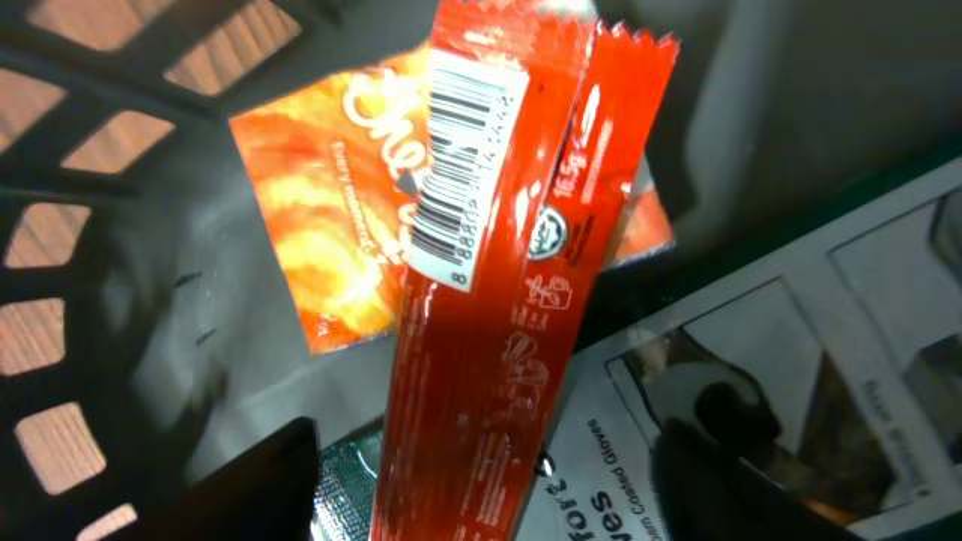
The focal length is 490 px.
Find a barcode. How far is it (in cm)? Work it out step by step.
Position in the image: (478, 89)
Edges: (427, 275), (480, 64)
Size in the image = √((480 - 427)² + (275 - 64)²) = 218 px
Actual size ≈ 3.2 cm
Distance from the camera = focal length × actual size / size in the image = 490 × 3.2 / 218 = 7.2 cm
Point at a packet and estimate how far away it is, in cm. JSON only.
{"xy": [549, 83], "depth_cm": 6.5}
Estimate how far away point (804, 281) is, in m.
0.10
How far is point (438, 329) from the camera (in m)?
0.08
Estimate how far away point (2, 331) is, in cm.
10.7
